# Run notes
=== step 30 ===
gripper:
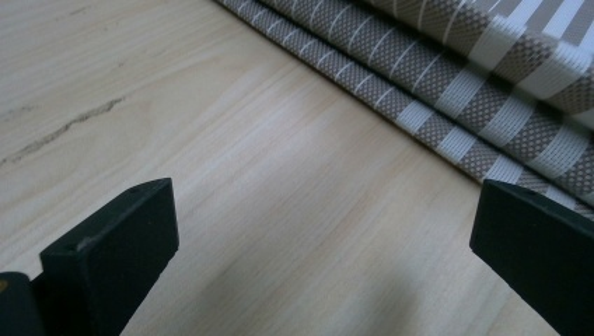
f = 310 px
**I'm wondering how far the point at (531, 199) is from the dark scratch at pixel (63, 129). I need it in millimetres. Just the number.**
182

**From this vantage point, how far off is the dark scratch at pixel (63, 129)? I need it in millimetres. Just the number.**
142

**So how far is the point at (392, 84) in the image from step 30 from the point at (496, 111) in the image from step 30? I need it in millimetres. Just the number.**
49

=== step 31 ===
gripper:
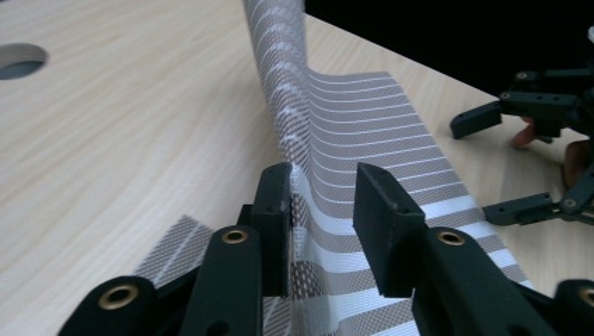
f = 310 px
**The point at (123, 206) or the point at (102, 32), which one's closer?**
point at (123, 206)

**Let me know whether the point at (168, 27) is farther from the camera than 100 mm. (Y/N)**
Y

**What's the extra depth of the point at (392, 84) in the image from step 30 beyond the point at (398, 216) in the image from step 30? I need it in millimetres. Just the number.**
24

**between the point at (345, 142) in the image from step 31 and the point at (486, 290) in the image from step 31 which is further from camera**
point at (345, 142) in the image from step 31

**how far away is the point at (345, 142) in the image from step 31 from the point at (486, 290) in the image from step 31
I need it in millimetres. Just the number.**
205

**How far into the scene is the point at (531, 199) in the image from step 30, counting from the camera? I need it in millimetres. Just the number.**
71

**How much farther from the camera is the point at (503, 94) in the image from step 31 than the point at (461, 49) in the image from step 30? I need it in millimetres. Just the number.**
122

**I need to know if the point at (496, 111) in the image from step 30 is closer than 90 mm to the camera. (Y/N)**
N

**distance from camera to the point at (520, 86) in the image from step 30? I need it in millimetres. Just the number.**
121

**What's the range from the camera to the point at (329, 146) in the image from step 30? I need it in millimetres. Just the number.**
148

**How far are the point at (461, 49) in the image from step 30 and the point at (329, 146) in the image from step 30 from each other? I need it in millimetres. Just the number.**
69

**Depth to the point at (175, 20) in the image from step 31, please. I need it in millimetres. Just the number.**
322

